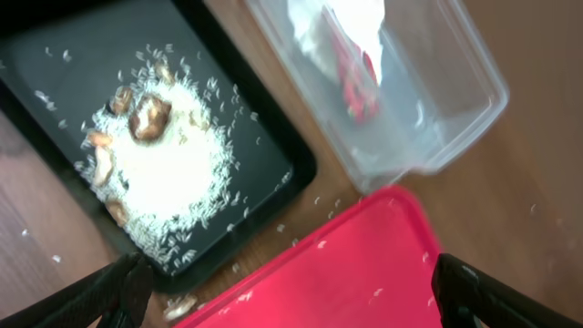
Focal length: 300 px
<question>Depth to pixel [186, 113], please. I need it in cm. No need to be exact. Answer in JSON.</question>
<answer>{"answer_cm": 29}</answer>
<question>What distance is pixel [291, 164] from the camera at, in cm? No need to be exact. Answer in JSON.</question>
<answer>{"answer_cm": 33}</answer>
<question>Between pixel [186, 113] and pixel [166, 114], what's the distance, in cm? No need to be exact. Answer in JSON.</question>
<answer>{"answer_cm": 3}</answer>
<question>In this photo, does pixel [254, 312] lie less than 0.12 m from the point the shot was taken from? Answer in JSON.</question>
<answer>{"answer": false}</answer>
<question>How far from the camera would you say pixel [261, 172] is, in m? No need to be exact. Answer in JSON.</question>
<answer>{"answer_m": 0.31}</answer>
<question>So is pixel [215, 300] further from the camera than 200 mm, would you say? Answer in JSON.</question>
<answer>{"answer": true}</answer>
